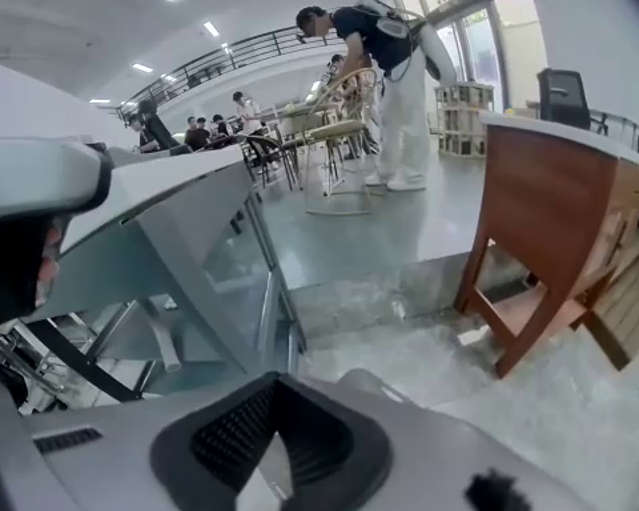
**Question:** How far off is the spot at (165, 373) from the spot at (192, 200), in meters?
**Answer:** approx. 0.764 m

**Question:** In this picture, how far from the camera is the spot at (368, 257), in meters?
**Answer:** approx. 0.783 m

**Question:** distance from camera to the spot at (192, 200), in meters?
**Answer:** approx. 0.196 m

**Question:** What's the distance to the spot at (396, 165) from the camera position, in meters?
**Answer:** approx. 1.403 m

